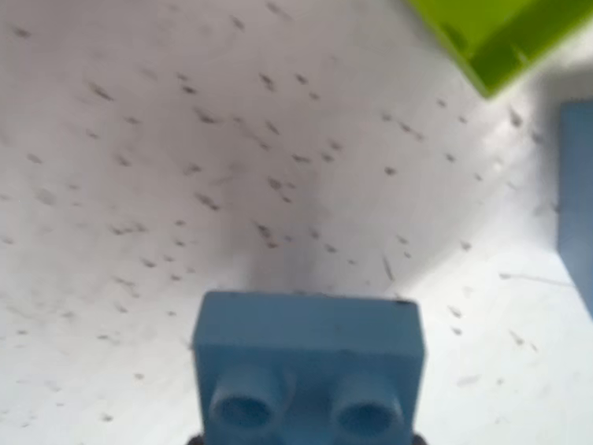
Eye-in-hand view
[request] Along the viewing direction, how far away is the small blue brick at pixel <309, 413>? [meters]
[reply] It's about 0.081 m away.
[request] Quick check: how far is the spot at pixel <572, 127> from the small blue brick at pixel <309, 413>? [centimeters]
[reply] Close to 6.1 cm.
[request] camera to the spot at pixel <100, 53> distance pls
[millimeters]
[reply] Looks like 98 mm.
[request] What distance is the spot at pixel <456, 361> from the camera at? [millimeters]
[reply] 126 mm or so.
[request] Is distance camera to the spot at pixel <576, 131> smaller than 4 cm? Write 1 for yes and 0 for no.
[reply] 0
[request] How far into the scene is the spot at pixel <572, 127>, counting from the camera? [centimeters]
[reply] Roughly 8.8 cm.
